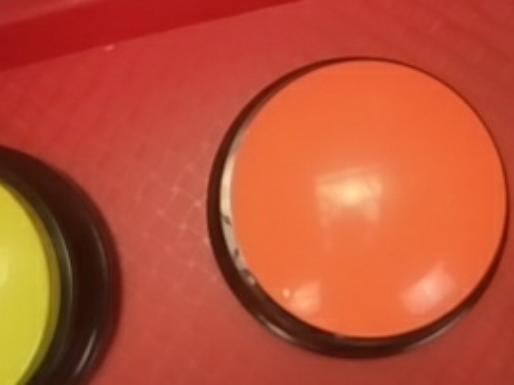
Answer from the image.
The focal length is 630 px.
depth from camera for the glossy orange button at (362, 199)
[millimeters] Close to 156 millimeters.
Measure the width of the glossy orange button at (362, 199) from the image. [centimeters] Best guess: 7.3 centimeters.
